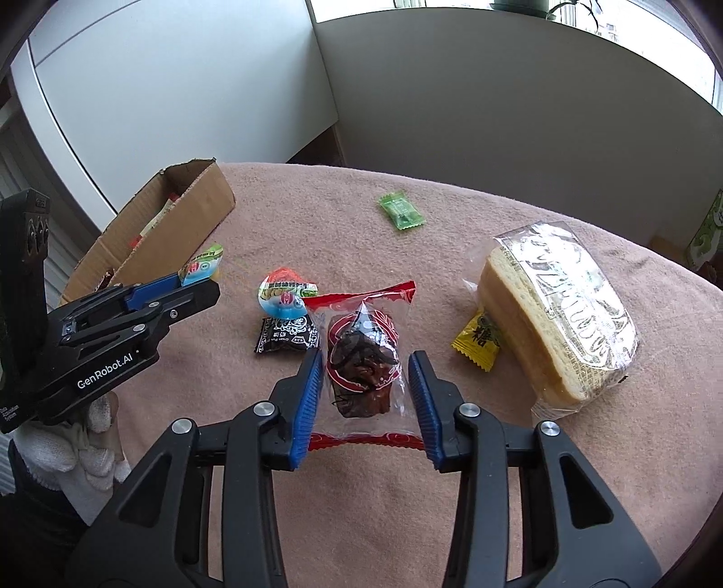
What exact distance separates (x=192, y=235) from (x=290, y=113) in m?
0.48

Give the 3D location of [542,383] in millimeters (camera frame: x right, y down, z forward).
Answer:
(92, 50, 115)

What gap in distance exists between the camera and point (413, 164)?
737mm

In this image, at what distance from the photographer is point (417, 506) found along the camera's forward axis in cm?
11.2

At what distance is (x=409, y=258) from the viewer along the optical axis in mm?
209

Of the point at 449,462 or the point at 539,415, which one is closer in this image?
the point at 449,462

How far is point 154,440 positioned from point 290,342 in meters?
0.15

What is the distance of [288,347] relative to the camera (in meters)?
0.18

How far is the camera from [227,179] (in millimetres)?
352

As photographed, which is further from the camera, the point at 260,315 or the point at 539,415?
the point at 260,315

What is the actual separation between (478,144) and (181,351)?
0.71m

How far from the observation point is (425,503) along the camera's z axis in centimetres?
11.2

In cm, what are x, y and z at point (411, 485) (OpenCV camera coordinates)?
(2.6, 10.8, 12.1)

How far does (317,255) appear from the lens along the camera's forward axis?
0.23 meters

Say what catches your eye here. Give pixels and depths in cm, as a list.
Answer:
- yellow candy (479,339): 15.7 cm
- green candy (401,213): 23.2 cm
- black candy packet (286,339): 17.8 cm
- bagged bread loaf (560,317): 12.0 cm

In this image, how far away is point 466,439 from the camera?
6.7 cm

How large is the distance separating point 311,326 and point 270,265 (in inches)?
3.14

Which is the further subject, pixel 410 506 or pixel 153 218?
pixel 153 218
